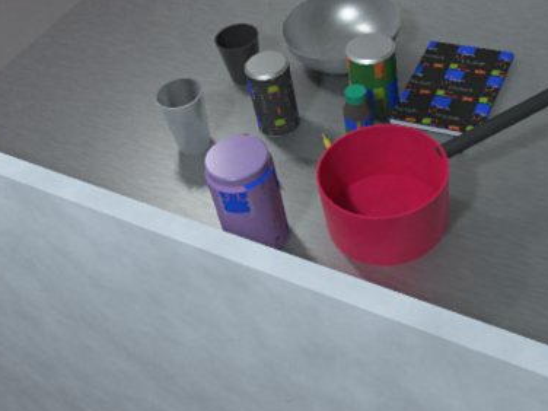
The can at (273, 94): more than 2 ft from the lens or not? Format: JSON -> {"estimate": true}
i need the depth for the jar at (247, 190)
Give it in feet. A rough figure will do. Format: JSON -> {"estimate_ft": 3}
Quick one: the point at (359, 102) or the point at (308, 34), which is farther out from the camera? Format: JSON -> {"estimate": "point at (308, 34)"}
